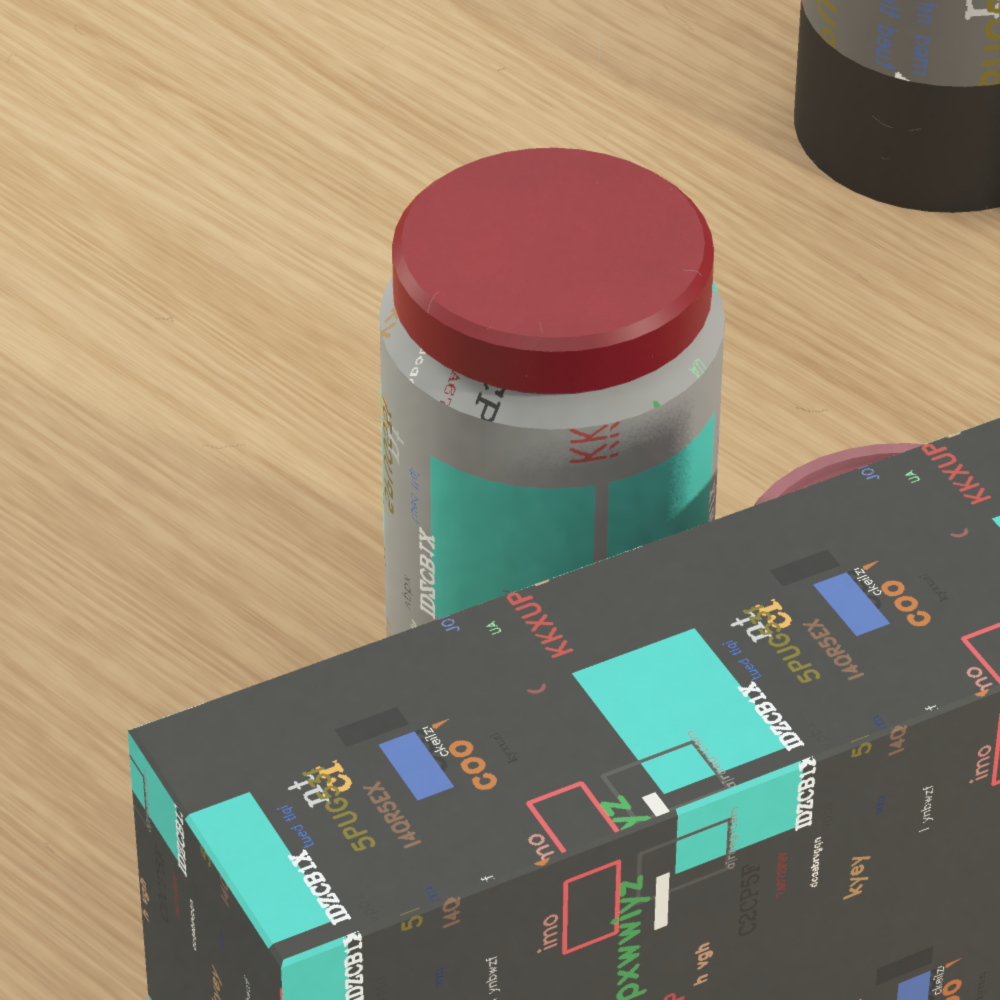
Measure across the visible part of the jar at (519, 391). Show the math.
Actual size ≈ 7.0 cm
Endpoints: (381, 394), (721, 387)
Apparent size = √((721 − 381)² + (394 − 387)²) = 340 px
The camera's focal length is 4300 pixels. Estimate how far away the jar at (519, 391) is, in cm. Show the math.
Distance = focal length × actual size / apparent size = 4300 × 7.0 / 340 = 88.5 cm
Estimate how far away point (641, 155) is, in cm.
111.5
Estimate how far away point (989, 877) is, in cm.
77.4
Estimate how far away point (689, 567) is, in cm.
76.3
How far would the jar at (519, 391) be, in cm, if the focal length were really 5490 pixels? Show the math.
Distance = focal length × actual size / apparent size = 5490 × 7.0 / 340 = 113.0 cm
